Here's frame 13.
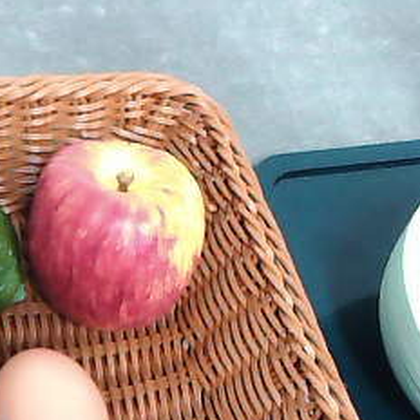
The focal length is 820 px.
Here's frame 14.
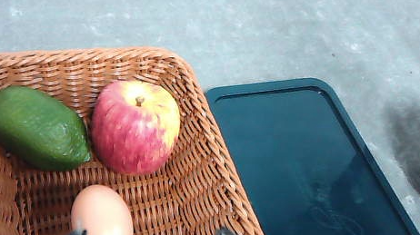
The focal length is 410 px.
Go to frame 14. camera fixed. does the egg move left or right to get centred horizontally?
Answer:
right
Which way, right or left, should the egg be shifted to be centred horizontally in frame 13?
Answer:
right
